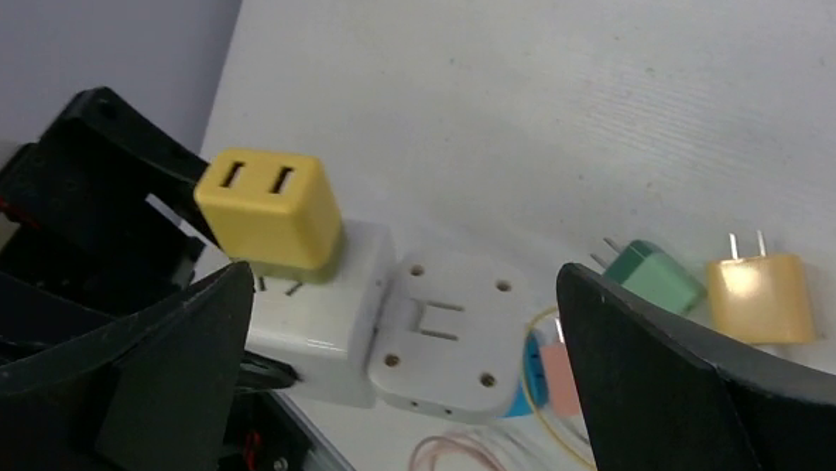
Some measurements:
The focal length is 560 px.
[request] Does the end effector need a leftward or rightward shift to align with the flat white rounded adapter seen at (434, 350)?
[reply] The answer is right.
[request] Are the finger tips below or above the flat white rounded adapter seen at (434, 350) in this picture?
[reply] The finger tips appear above the flat white rounded adapter seen at (434, 350) in the picture.
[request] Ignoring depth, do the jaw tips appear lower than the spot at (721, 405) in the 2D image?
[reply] No.
